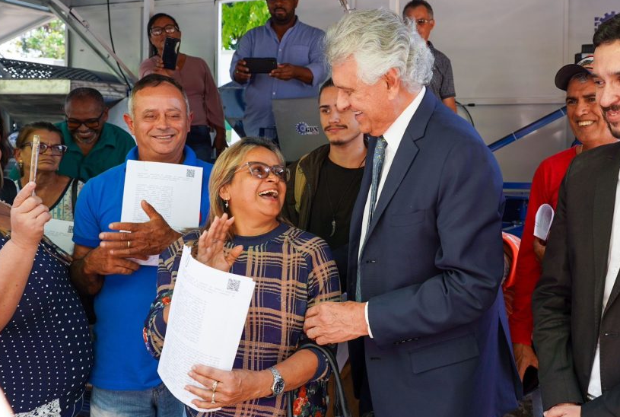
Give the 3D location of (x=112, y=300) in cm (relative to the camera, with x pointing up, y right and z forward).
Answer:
(-37, -80, 264)

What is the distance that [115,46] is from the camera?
10.8 m

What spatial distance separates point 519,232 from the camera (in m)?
5.40

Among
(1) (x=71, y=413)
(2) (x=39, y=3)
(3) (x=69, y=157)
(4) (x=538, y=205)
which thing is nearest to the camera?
(1) (x=71, y=413)

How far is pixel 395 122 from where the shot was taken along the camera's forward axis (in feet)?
7.10

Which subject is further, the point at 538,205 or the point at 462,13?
the point at 462,13

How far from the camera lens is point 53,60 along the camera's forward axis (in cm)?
1149

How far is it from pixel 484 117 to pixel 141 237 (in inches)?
265

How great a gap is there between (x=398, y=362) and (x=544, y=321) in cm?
49

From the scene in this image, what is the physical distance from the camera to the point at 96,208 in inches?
106

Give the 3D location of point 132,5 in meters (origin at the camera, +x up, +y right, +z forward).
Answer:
(3.27, -2.86, 10.46)

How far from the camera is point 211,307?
191 cm

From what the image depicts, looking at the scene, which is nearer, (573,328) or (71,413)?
(573,328)

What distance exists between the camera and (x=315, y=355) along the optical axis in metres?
2.16

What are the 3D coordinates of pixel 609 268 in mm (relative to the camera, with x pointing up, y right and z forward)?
(-176, 882, 1935)

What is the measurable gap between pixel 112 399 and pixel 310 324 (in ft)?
3.30

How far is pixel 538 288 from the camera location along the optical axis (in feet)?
7.14

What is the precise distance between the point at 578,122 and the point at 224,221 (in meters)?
2.02

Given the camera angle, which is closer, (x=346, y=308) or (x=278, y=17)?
(x=346, y=308)

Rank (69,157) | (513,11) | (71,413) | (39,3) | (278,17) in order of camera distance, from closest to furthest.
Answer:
(71,413) < (69,157) < (278,17) < (513,11) < (39,3)

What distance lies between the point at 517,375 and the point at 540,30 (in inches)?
263

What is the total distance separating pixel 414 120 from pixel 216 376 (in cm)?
102

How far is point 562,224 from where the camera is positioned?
212 cm
